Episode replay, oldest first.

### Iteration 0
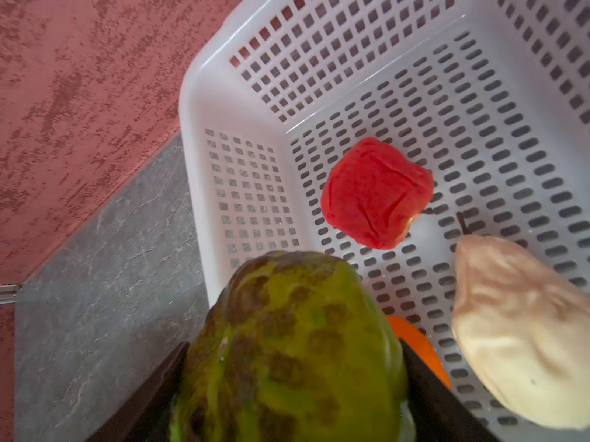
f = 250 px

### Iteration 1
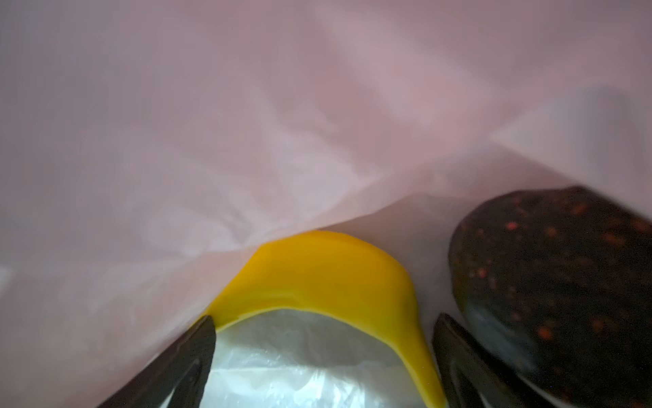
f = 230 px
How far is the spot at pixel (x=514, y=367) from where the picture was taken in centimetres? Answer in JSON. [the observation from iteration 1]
{"answer_cm": 6.5}
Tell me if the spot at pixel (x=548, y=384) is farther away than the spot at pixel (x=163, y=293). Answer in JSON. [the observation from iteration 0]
{"answer": false}
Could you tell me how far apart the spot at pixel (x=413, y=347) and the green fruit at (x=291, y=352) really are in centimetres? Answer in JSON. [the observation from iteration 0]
{"answer_cm": 13.8}
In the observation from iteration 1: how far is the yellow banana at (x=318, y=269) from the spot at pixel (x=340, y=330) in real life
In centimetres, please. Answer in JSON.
{"answer_cm": 3.4}
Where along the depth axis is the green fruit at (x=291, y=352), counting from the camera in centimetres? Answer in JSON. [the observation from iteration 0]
{"answer_cm": 6.6}
